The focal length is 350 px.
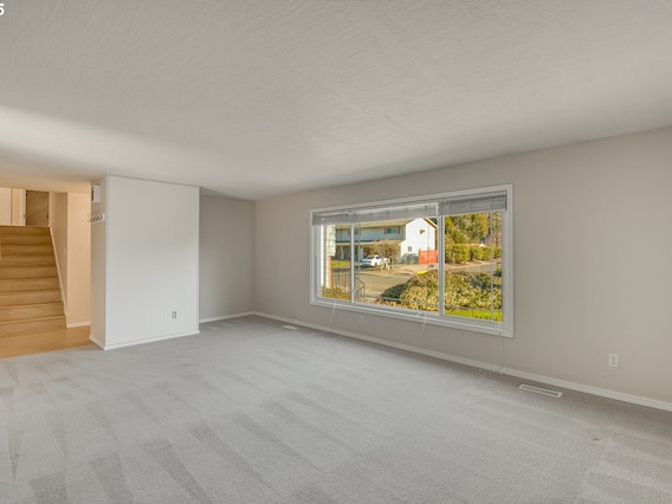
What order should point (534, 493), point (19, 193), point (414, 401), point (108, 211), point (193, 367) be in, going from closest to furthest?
point (534, 493)
point (414, 401)
point (193, 367)
point (108, 211)
point (19, 193)

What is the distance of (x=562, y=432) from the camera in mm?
2611

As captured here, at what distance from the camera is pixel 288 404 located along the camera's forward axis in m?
3.04

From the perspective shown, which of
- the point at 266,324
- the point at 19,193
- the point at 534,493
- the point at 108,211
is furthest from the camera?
the point at 19,193

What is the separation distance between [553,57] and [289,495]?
2797 mm

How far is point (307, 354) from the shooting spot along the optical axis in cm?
447

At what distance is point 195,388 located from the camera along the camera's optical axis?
132 inches

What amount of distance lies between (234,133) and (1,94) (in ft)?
5.05

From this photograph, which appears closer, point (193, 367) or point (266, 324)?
point (193, 367)

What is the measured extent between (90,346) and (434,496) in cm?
497

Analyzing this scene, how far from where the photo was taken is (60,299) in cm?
653

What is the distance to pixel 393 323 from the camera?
16.1 feet

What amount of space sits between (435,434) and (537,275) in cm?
207

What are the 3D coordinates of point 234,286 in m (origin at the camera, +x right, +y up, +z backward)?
(-2.02, -0.69, -6.90)

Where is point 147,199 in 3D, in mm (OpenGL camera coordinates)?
(-2771, 773, -5055)

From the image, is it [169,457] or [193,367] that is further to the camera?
[193,367]

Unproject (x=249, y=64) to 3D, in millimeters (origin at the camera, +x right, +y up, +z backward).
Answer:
(-492, 1057, -1955)

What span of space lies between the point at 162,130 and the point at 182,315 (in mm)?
3288

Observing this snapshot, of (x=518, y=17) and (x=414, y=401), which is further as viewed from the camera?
(x=414, y=401)

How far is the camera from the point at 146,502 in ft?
6.02

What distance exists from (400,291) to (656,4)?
12.9ft

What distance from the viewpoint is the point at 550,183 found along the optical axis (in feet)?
11.8

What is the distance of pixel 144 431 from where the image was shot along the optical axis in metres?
2.56
